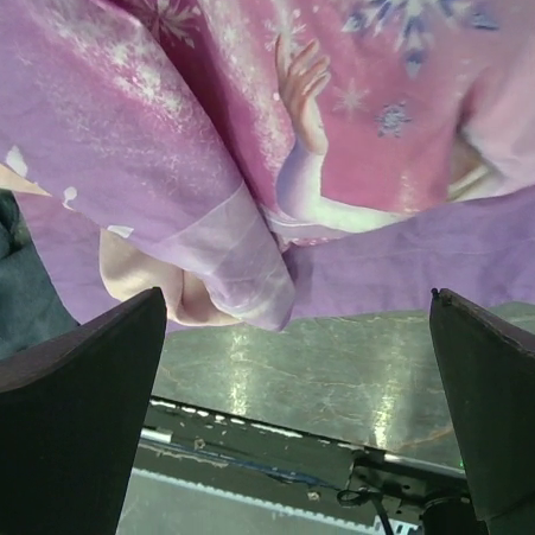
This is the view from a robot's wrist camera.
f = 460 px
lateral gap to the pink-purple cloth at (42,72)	117 millimetres left
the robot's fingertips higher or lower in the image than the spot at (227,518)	higher
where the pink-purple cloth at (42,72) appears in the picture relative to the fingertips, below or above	above
